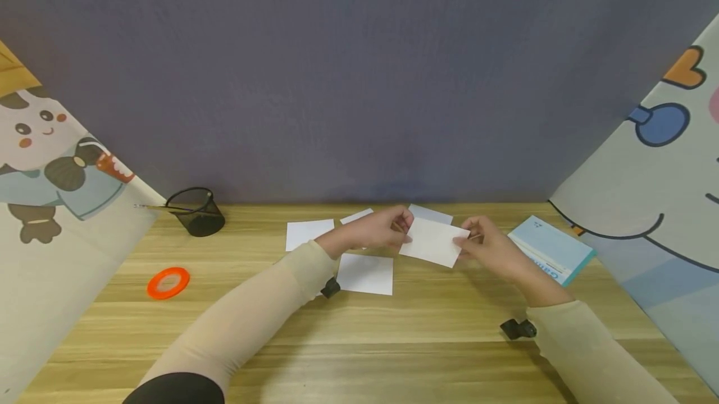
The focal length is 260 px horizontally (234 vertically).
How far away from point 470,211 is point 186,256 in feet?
2.187

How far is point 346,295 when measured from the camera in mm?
494

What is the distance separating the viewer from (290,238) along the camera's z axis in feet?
1.942

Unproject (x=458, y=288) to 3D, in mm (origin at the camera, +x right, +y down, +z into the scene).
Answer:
(196, 184, 504)

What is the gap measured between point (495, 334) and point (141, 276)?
670mm

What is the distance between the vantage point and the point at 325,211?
24.93 inches

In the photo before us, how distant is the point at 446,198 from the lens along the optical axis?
0.669 metres

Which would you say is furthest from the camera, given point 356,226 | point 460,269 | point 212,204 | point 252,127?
point 212,204

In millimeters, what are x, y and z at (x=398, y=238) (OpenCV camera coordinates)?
(74, 73, 466)

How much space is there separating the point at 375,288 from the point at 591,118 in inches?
21.29

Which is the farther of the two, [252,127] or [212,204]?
[212,204]

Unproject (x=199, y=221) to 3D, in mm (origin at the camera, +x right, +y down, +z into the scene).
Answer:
(-365, 49, 608)

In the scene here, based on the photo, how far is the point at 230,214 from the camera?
62.9 cm

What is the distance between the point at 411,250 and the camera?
49.6cm

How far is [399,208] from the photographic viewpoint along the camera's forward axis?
48.1cm

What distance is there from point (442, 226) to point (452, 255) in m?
0.065

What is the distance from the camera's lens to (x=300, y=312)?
0.468 meters

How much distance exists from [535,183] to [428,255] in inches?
14.84

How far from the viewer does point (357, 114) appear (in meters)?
0.444

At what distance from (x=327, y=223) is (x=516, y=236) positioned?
1.445 ft

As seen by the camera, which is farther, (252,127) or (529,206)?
(529,206)

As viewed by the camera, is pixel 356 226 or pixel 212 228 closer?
pixel 356 226

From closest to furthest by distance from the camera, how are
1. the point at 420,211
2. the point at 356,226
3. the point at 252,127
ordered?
the point at 356,226 → the point at 252,127 → the point at 420,211
